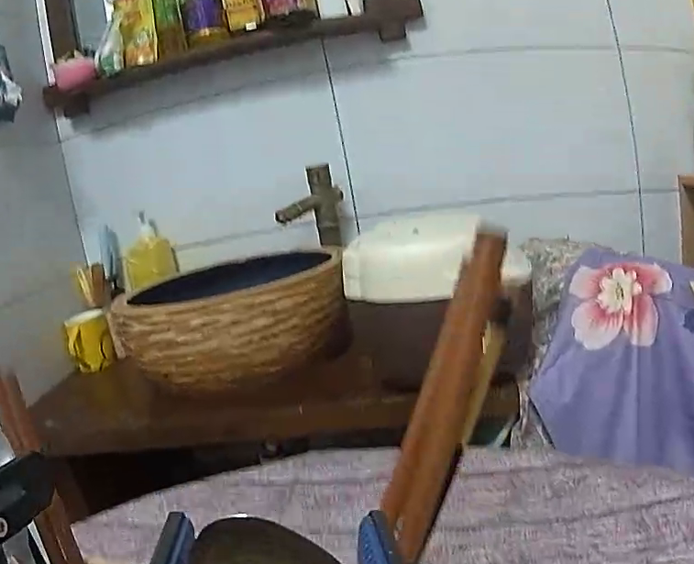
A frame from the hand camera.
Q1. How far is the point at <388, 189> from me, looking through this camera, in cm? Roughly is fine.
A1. The camera is separated from the point at <388, 189> by 109cm.

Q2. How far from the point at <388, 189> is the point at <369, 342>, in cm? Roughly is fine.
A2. The segment joining the point at <369, 342> and the point at <388, 189> has a length of 48cm.

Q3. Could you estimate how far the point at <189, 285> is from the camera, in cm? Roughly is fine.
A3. The z-distance from the camera to the point at <189, 285> is 99cm.

